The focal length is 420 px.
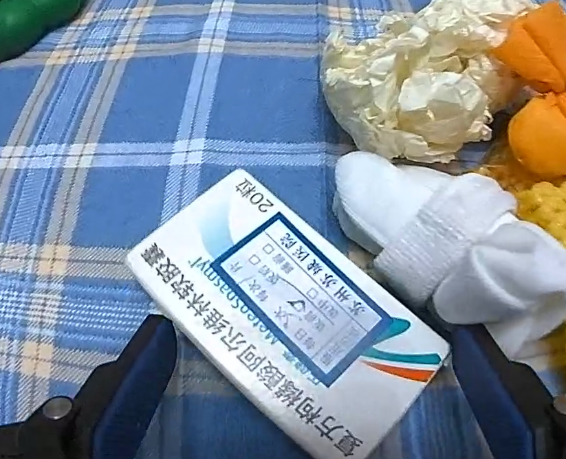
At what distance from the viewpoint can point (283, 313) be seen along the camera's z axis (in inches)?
4.51

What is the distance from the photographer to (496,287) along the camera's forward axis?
0.304 ft

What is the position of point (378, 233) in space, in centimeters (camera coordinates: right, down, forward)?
(2.9, 0.1, 12.5)

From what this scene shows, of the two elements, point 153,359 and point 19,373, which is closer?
point 153,359

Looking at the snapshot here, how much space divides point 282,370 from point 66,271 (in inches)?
3.44

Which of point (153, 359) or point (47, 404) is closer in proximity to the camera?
point (47, 404)

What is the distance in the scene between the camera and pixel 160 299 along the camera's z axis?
11.7 cm

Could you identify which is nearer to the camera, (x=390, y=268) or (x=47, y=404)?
(x=47, y=404)

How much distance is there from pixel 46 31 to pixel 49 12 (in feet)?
0.043

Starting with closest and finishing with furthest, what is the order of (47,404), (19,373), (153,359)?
(47,404), (153,359), (19,373)

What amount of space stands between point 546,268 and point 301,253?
0.224ft

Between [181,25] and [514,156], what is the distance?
17.6 centimetres

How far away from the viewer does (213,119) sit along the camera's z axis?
17.2 cm

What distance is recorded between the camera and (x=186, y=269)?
120 millimetres

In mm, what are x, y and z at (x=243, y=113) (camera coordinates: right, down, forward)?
(-17, -49, 174)

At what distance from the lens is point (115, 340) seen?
0.129 m

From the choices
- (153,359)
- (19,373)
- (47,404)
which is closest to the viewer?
(47,404)

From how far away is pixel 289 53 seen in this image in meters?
0.193

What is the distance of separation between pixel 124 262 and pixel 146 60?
0.106 metres

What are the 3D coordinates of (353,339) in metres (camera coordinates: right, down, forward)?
(0.019, 0.030, 0.112)

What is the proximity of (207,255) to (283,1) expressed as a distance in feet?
0.551

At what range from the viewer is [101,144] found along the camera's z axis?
0.165m

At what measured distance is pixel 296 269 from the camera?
12.1cm
